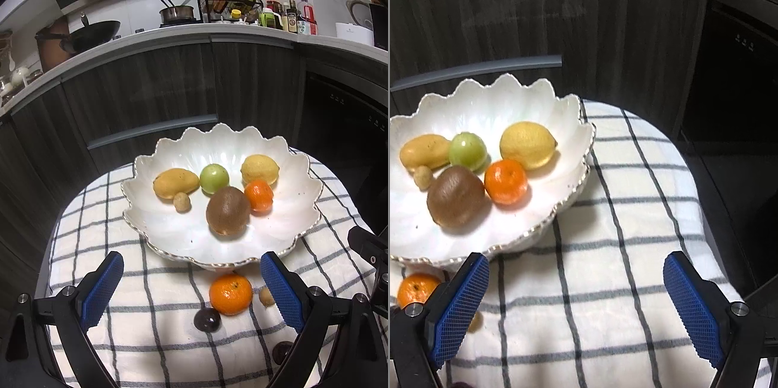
Report the depth value at the loose orange at column 416, row 288. [centimetres] Leave out the unit. 18.0
Depth reading at pixel column 497, row 222? [centimetres] Leave out the unit. 26.3
Can you estimate how far pixel column 732, row 112 is from the loose orange at column 416, row 288? [centimetres] Leave out the unit. 69.0
Estimate the distance between the camera and pixel column 766, row 130. [centimetres] Leave out the unit. 44.0
Going by depth from the camera, is pixel column 497, row 348 the nearer one relative to pixel column 428, row 23? Reply YES or NO. YES
I need to know which is nearer the camera, pixel column 652, row 381 or pixel column 735, row 243. pixel column 652, row 381
please estimate depth for pixel column 732, row 112
[centimetres] Leave out the unit. 55.6
